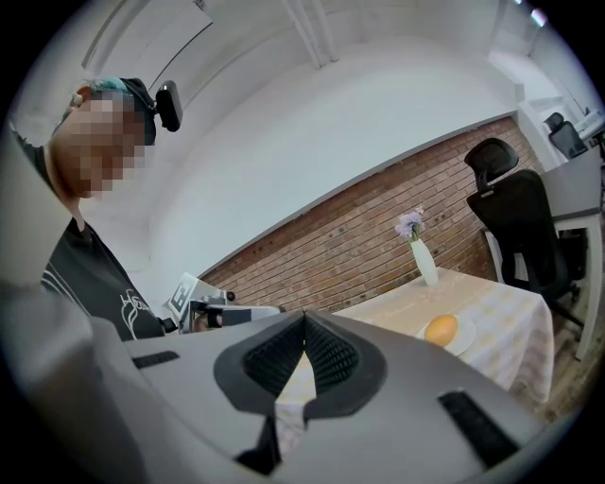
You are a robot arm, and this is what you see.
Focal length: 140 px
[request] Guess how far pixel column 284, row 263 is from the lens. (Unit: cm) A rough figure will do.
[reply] around 110 centimeters
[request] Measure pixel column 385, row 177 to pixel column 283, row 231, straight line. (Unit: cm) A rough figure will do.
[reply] around 85 centimeters
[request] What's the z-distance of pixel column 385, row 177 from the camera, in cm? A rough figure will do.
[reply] around 87 centimeters
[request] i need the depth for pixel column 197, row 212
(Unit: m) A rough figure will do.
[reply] around 1.35 meters
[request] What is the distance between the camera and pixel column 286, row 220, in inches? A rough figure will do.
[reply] around 39 inches
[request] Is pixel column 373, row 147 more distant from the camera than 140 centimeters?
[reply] no
